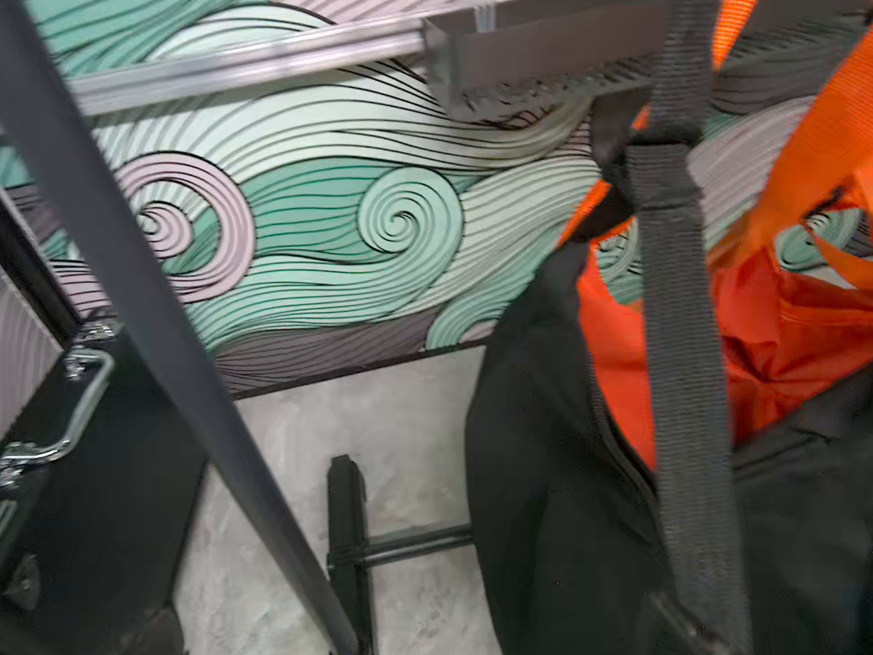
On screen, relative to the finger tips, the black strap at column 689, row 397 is higher.
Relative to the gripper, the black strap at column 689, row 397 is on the right.
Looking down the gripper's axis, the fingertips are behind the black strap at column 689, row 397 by 5.7 centimeters.
